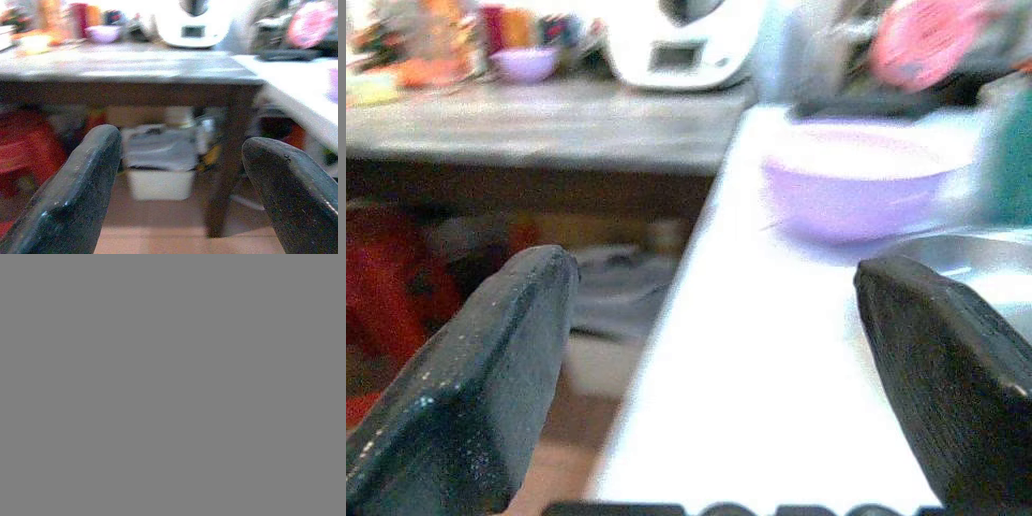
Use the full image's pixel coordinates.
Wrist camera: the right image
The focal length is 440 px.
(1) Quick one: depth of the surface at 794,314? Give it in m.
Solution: 0.239m
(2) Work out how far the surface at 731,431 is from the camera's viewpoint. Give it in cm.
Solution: 17.4cm
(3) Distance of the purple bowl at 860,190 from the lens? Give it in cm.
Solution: 24.5cm
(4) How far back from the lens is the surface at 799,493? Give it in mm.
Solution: 151mm
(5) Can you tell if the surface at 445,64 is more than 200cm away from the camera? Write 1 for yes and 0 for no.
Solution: 0
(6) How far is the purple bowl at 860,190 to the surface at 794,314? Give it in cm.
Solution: 7.9cm
